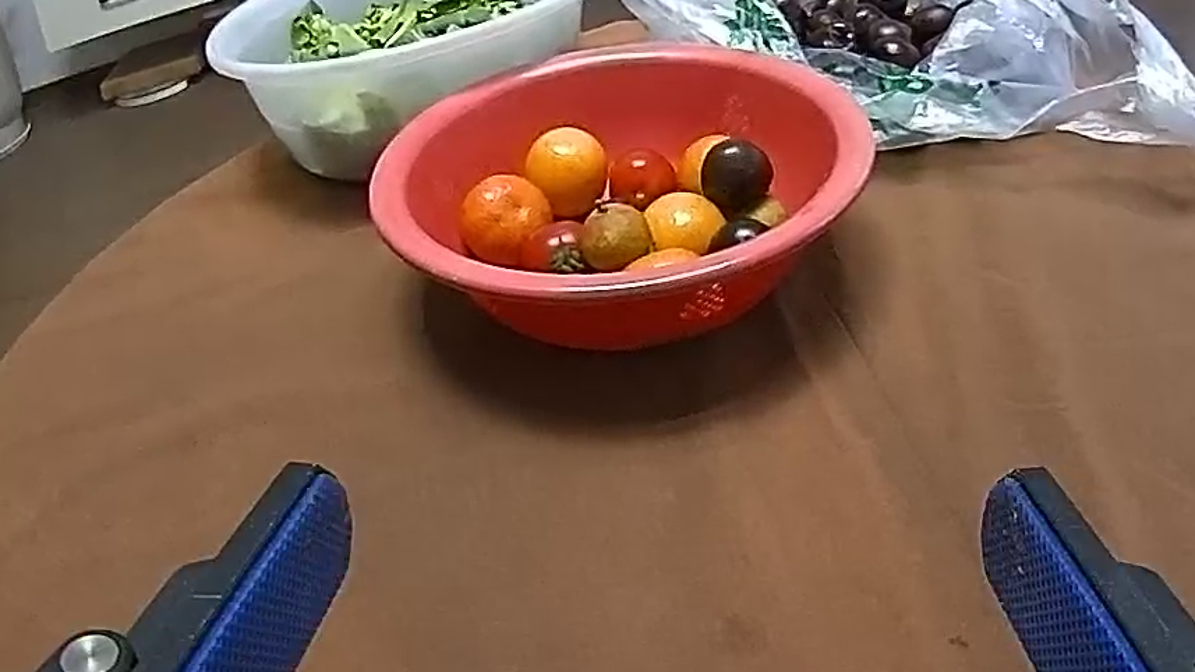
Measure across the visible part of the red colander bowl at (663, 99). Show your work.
Physical span ≈ 17.8 cm
Edges: (382, 238), (873, 156)
Apparent span = √((873 − 382)² + (238 − 156)²) = 498 px
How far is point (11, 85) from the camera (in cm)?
178.9
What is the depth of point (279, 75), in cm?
37.0
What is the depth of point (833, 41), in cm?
44.9
